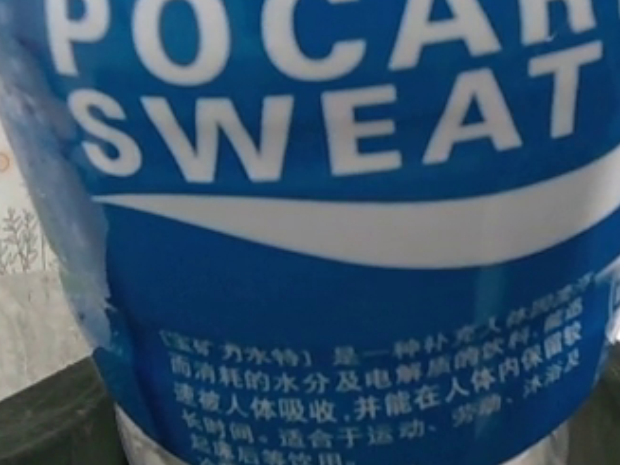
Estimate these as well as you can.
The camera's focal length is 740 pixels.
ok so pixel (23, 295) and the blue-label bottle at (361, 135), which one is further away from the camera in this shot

pixel (23, 295)

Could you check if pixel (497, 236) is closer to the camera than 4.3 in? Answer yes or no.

yes

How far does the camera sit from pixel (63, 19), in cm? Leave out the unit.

5.6

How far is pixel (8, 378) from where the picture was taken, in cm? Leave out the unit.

35.7

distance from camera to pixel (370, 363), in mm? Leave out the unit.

63

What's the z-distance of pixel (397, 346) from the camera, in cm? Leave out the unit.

6.3

